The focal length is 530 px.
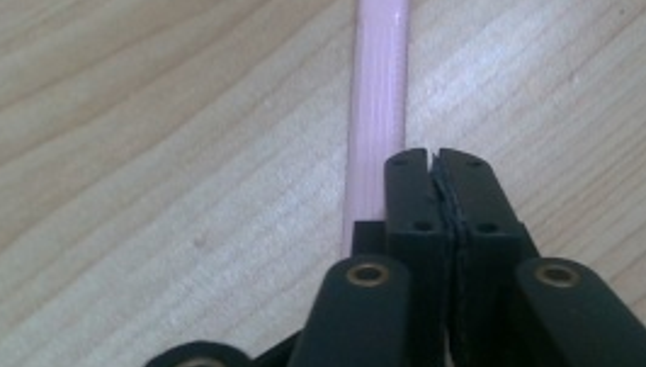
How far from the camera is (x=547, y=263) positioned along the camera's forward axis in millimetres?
74

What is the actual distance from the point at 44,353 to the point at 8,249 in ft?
0.079

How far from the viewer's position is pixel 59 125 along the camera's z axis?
130 millimetres

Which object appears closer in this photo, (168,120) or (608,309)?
(608,309)

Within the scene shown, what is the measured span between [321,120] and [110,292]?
5.9 centimetres

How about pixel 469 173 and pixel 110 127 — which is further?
pixel 110 127

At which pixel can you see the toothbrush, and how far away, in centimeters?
(382, 66), 12.4 centimeters

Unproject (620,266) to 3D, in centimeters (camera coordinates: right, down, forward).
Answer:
(6.8, 1.9, 11.3)

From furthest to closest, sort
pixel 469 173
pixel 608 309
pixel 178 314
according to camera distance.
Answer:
pixel 178 314 > pixel 469 173 > pixel 608 309

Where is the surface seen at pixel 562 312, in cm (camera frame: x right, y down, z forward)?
(3.1, 1.7, 6.4)

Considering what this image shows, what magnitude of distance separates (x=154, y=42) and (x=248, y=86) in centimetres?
2.6

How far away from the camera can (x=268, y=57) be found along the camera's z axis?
13.2 cm

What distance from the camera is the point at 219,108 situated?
12.9 centimetres

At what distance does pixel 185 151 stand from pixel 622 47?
0.112m

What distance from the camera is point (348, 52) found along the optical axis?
0.432 ft

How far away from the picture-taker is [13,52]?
136 mm

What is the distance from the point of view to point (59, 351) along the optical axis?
4.55 inches

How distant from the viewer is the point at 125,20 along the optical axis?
0.450 ft
